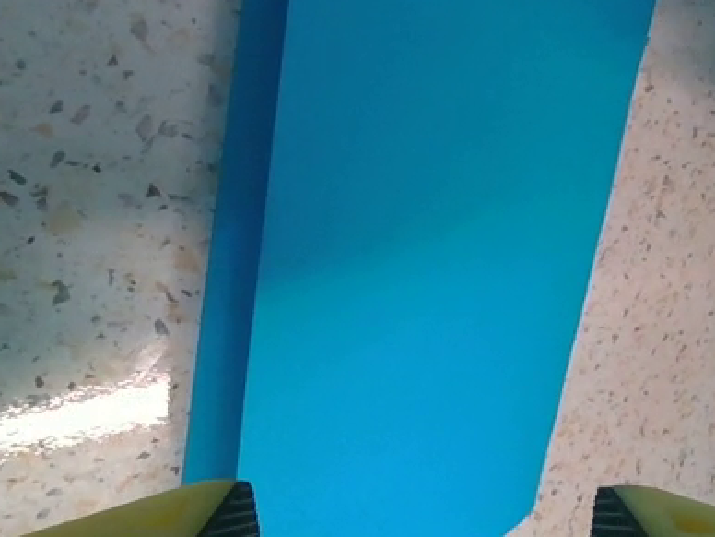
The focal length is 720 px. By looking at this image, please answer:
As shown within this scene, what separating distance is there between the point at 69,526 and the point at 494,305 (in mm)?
100

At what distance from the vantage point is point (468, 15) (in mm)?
130

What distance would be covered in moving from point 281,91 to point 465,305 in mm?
61

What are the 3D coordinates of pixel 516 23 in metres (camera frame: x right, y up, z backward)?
(0.031, 0.048, -0.137)

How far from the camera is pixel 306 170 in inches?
4.75

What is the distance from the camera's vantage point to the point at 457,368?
0.506ft

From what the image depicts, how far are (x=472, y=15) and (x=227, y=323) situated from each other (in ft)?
0.234

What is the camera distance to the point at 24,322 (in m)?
0.110

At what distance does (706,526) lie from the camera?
7.4 cm

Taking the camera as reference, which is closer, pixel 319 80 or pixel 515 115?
pixel 319 80

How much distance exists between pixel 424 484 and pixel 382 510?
1.2 cm

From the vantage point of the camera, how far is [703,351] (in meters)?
0.226

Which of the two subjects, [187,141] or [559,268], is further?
[559,268]

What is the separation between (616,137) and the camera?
0.536 ft

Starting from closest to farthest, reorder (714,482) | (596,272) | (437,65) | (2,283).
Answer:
(2,283), (437,65), (596,272), (714,482)

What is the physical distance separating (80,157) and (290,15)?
0.125ft

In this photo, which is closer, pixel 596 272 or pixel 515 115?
pixel 515 115

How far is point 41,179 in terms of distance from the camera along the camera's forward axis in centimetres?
10.5

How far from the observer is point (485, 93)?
13.8 centimetres

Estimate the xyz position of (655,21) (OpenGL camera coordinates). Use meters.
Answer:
(0.072, 0.060, -0.166)

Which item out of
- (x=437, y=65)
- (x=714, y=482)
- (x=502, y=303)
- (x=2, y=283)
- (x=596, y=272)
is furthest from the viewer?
(x=714, y=482)

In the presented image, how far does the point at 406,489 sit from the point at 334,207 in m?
0.067

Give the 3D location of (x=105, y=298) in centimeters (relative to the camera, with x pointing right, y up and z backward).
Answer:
(-3.9, -0.5, -11.5)
